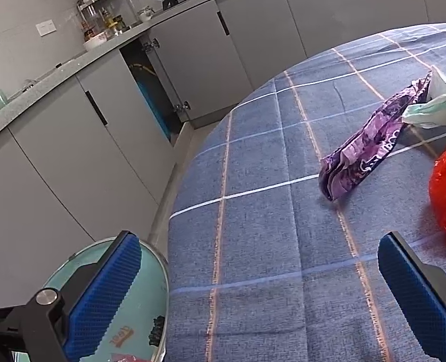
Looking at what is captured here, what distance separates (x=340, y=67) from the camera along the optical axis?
1.249 feet

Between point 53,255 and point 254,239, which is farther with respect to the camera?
point 53,255

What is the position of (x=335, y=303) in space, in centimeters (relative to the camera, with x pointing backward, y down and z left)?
(-14.6, 6.8, -5.8)

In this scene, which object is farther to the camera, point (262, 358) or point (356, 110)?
point (356, 110)

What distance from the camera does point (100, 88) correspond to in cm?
110.3

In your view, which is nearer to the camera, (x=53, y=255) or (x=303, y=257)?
(x=303, y=257)

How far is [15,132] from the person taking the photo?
2.221 ft

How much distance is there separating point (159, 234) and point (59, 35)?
4.766ft

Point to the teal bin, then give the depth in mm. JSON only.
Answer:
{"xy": [154, 280], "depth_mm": 346}

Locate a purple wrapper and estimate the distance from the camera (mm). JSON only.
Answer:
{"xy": [365, 148], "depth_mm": 201}

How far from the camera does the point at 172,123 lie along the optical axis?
190.0 centimetres

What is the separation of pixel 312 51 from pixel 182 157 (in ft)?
3.23

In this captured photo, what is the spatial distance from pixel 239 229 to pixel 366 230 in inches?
3.60

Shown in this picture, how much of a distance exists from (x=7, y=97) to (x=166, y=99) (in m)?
1.01

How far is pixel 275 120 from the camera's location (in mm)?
336

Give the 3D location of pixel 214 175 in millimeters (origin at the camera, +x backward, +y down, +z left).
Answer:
(-295, -5, 8)

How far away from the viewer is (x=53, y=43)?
1.54 m

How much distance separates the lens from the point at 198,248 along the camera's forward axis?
0.22 meters

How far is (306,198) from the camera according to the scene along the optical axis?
0.22 meters
